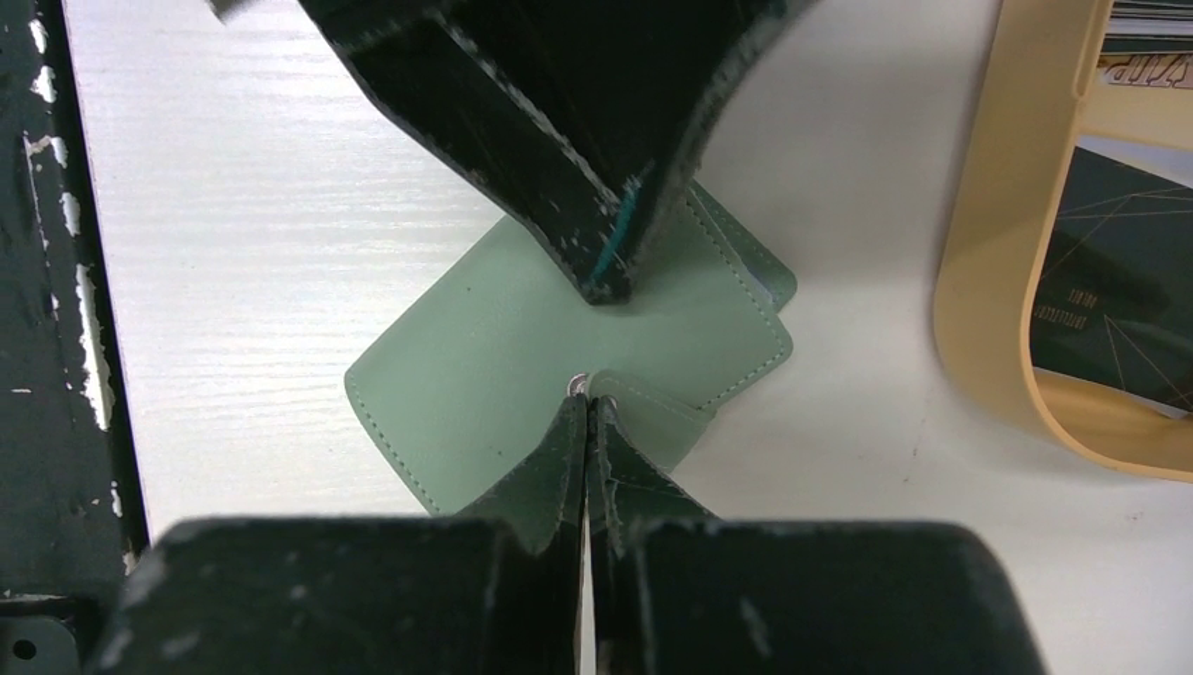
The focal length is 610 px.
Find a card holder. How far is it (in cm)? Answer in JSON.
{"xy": [462, 376], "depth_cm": 15.9}
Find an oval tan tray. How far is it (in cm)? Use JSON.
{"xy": [1071, 411], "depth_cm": 17.9}
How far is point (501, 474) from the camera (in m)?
0.159
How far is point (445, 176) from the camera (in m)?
0.171
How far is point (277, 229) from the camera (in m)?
0.171
